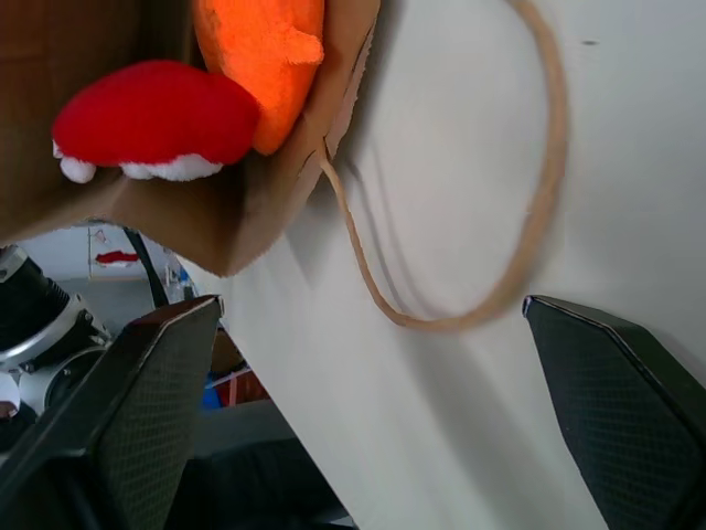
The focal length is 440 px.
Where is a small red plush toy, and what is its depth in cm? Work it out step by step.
Location: (170, 120)
Endpoints: (54, 123), (258, 118)
Apparent size = sqrt((258 - 54)^2 + (123 - 118)^2) = 204 px
Physical size: about 7.3 cm
Depth = focal length * physical size / apparent size = 440 * 7.3 / 204 = 15.7 cm
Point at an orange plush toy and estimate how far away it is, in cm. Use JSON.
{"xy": [263, 43], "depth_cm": 15.0}
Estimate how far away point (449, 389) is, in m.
0.14
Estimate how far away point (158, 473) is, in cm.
6.8
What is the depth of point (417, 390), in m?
0.15
